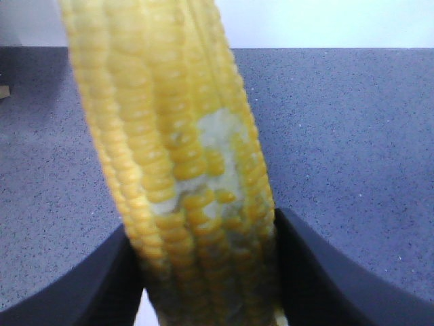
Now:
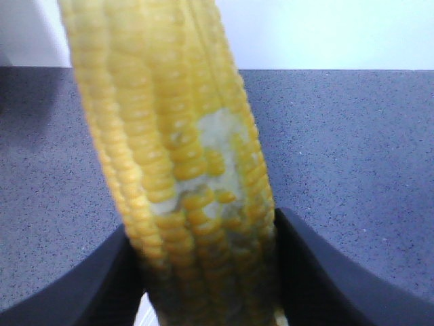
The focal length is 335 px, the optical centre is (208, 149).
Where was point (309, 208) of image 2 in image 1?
[307, 175]
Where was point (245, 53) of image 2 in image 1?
[247, 32]
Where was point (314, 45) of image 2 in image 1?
[313, 22]
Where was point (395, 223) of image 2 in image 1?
[389, 188]
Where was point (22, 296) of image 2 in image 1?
[34, 255]
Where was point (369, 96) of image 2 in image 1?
[366, 73]
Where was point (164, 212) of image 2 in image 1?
moved
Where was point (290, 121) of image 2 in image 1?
[290, 96]
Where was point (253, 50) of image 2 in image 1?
[254, 28]
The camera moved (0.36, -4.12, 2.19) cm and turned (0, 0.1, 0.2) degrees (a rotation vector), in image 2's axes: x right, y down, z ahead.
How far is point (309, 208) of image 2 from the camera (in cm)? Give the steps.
In image 1: (307, 175)
Lens distortion: small
With the camera's turn undone = (307, 175) rotated by (0, -0.1, -0.2) degrees = (306, 175)
Parallax in y = 175 - 208 = -33 px
Pixels from centre = 175 - 149 = 26 px
Depth = (focal length * move down - pixels from centre * move ahead) / parallax = (335 * (-4.12) - 26 * 2.19) / (-33) = (-1380.2 - 56.94) / (-33) = -1437.14 / (-33) = 43.5 cm
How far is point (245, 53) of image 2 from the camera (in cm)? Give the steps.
In image 1: (247, 32)
Lens distortion: small
With the camera's turn undone = (247, 32) rotated by (0, -0.1, -0.2) degrees = (246, 32)
Parallax in y = 32 - 53 = -21 px
Pixels from centre = 32 - 149 = -117 px
Depth = (focal length * move down - pixels from centre * move ahead) / parallax = (335 * (-4.12) - (-117) * 2.19) / (-21) = (-1380.2 - (-256.23)) / (-21) = -1123.97 / (-21) = 53.5 cm
